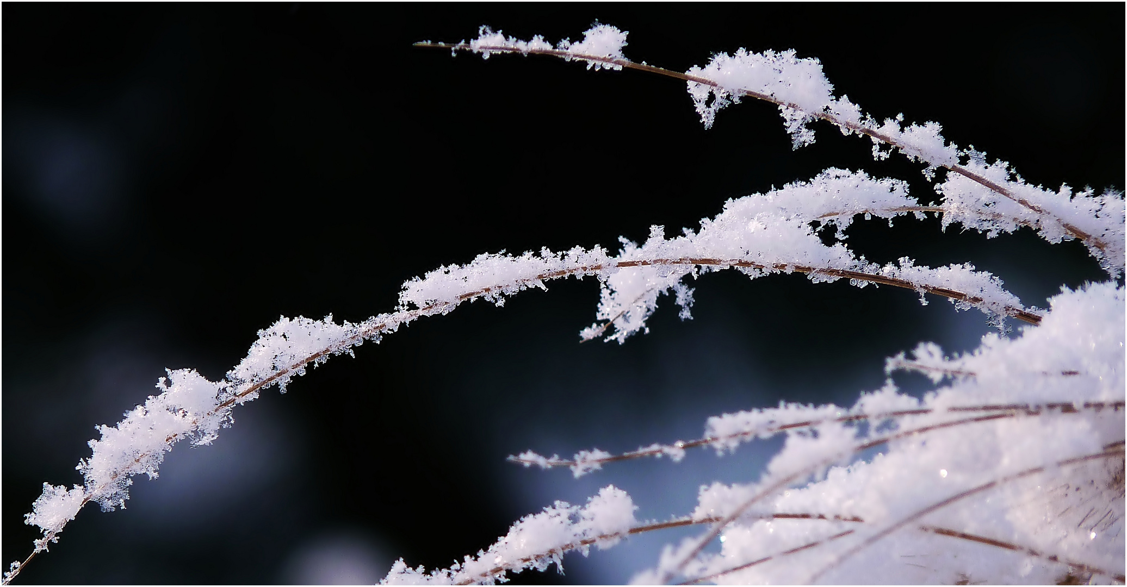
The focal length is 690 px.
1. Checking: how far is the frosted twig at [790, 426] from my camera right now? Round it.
Roughly 5 inches
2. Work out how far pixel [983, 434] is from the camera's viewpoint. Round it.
Roughly 5 inches
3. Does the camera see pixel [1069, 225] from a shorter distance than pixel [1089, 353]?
No
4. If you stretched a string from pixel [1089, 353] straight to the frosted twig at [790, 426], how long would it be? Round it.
Roughly 2 inches
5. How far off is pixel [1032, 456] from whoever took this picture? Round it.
Roughly 4 inches
